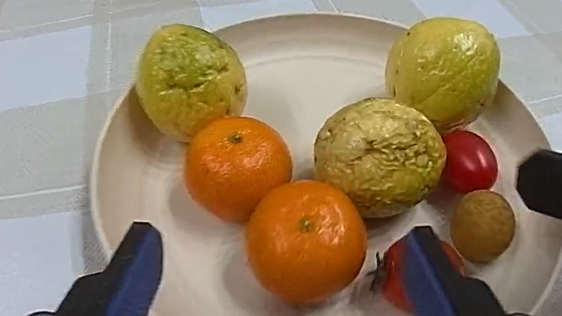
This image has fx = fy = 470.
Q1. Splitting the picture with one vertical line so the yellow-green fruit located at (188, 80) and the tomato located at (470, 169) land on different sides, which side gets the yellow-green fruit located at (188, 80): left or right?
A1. left

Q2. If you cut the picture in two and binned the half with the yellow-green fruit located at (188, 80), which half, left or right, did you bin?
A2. left

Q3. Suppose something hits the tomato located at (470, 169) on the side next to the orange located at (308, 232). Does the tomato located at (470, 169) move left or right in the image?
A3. right

